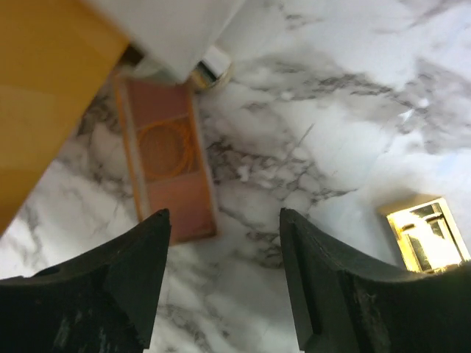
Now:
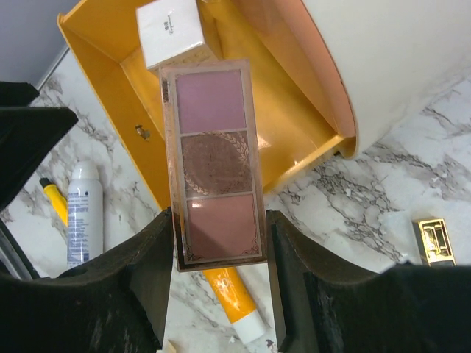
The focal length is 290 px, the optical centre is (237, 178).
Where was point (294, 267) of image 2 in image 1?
on the gripper
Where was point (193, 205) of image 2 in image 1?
moved
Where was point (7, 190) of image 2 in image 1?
moved
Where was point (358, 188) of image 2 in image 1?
[260, 163]
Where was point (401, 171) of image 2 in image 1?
[337, 112]
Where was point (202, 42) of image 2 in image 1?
out of view
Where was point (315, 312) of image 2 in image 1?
on the gripper
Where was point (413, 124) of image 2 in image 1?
[344, 11]
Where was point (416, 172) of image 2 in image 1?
[367, 107]
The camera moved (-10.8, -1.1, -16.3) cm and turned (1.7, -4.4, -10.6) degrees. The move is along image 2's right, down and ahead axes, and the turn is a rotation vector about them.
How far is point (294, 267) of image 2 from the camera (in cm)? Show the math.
In image 1: it moves with the camera, so can't triangulate
Estimated depth ~ 8.1 cm
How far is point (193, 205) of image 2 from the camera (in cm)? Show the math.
In image 1: it moved, so can't triangulate
Estimated depth ~ 14.1 cm
